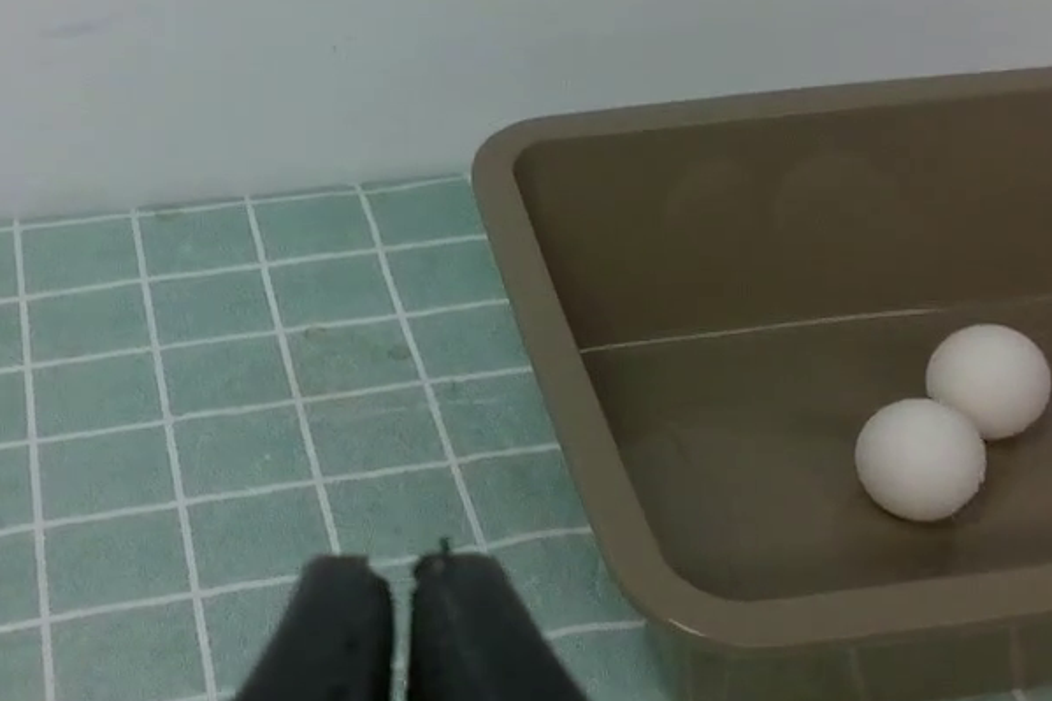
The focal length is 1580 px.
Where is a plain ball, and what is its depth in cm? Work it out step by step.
Position in the image: (919, 452)
Edge pixels: (893, 513), (946, 407)
Span in pixels = sqrt((946 - 893)^2 + (513 - 407)^2) = 119 px
True span ≈ 3.9 cm
Depth = focal length * true span / span in pixels = 1580 * 3.9 / 119 = 51.8 cm
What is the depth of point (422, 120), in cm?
67.1
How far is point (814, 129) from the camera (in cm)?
55.9
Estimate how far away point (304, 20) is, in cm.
62.8
